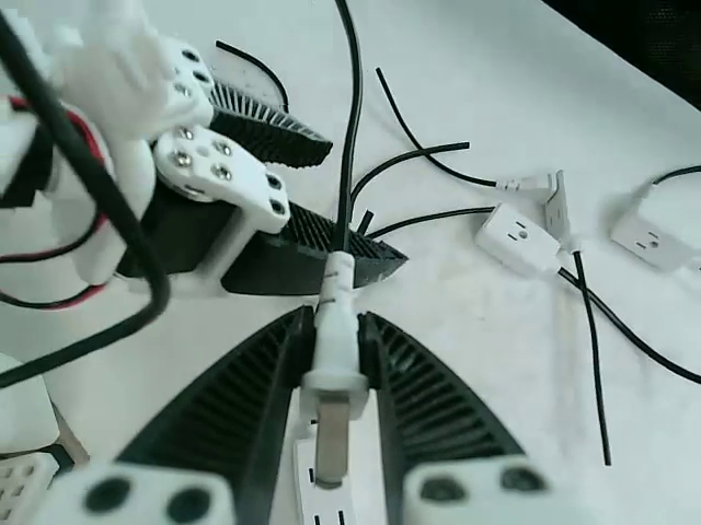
* **greater camera distance (the surface at column 184, row 405, the white two-prong plug at pixel column 330, row 354):** The white two-prong plug at pixel column 330, row 354
* **camera depth of the surface at column 423, row 126:** 38.2 centimetres
* **measured depth of the surface at column 610, row 508:** 27.3 centimetres
* **distance from camera to the surface at column 237, row 342:** 29.4 centimetres
* **proximity winner the surface at column 149, row 336 vs the surface at column 237, row 74:** The surface at column 149, row 336
